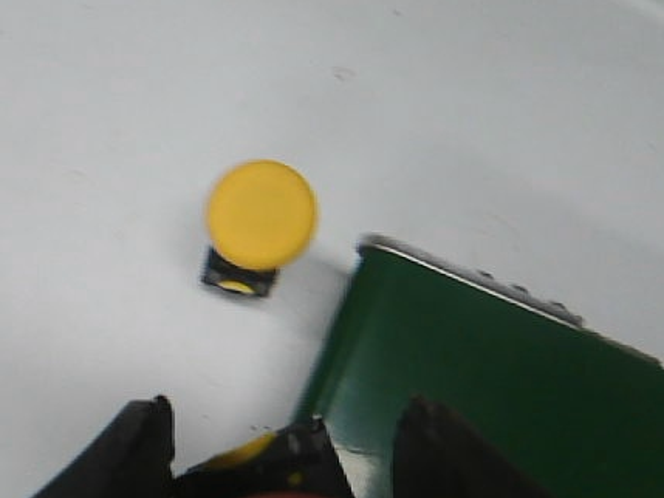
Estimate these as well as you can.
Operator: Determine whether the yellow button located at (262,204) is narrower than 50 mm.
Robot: yes
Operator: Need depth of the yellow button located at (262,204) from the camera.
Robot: Around 253 mm.
